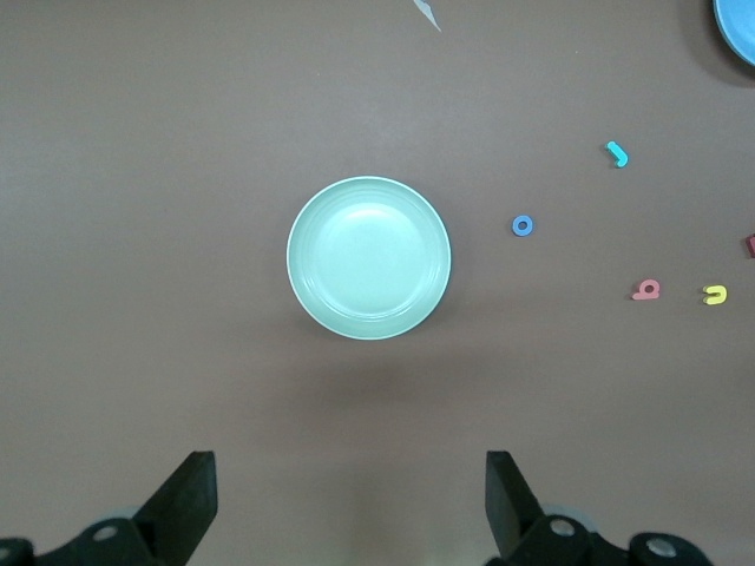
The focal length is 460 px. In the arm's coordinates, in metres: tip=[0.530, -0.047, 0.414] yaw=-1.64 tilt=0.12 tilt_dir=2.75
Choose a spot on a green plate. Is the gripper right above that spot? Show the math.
Green plate: at (367, 258)
Where the gripper would land: (386, 269)
Gap right in the picture ≈ -0.023 m
Gap up in the picture ≈ 0.013 m
Picture right, in the arm's axes = (cos(yaw), sin(yaw)) = (cos(-1.64), sin(-1.64)) = (-0.069, -0.998)
Picture up, in the arm's axes = (-sin(yaw), cos(yaw)) = (0.998, -0.069)
Move = gap right · picture right + gap up · picture up = -0.023 · (-0.069, -0.998) + 0.013 · (0.998, -0.069) = (0.015, 0.022) m
Target = tip + move = (0.530, -0.047) + (0.015, 0.022) = (0.545, -0.025) m
Distance to move = √(0.015² + 0.022²) = 0.027 m
Lined up (within 0.02 m)? 0.027 ≥ 0.02, so no
